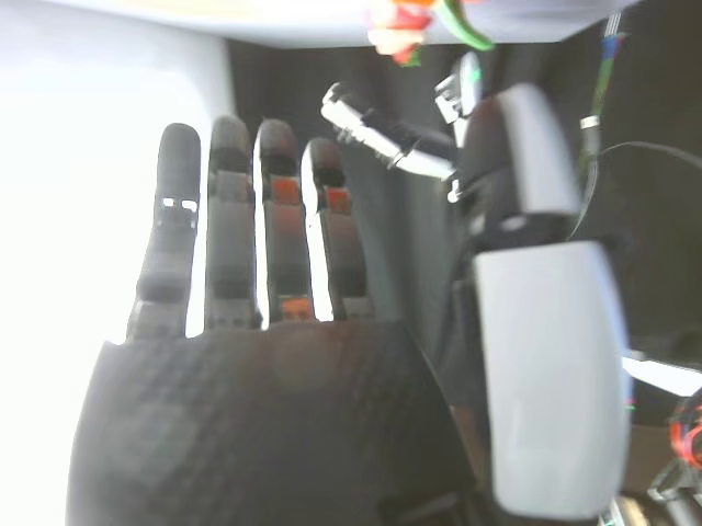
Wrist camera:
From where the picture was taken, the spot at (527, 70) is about 0.780m away.
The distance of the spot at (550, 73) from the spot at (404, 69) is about 0.338m.
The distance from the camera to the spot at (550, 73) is 0.771m.
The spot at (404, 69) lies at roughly 0.852m from the camera.
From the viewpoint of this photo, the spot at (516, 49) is 0.772m away.
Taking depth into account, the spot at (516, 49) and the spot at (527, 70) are 0.053m apart.
